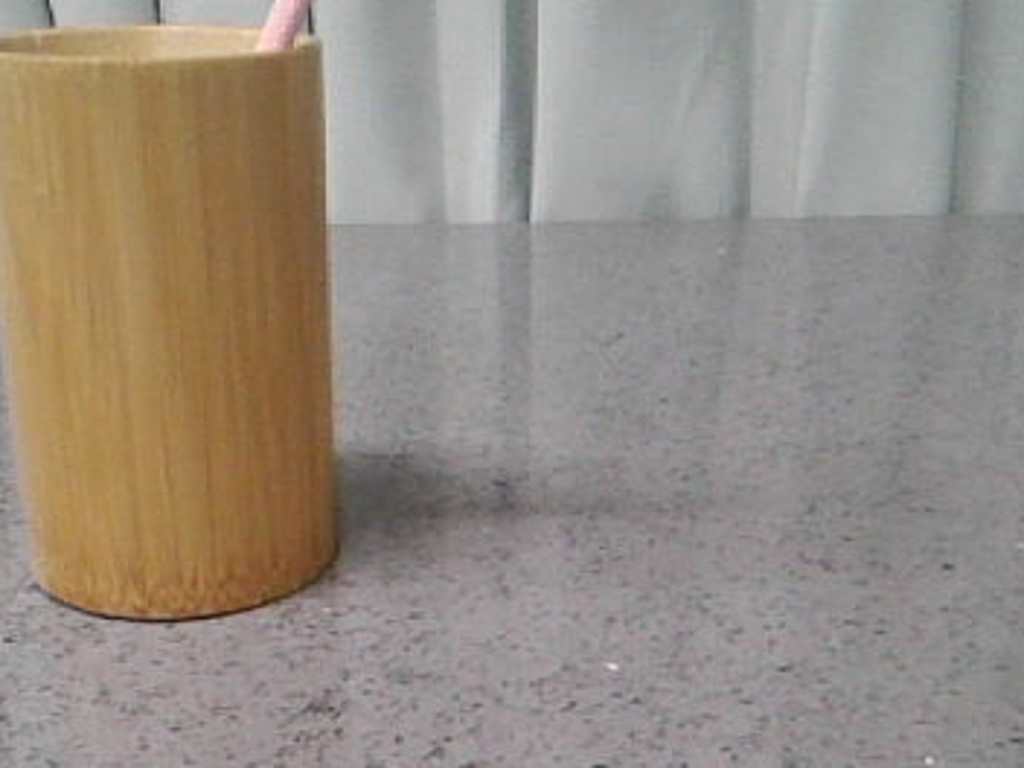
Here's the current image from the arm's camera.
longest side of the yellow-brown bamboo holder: 14.9 centimeters.
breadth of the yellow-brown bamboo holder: 7.5 centimeters.
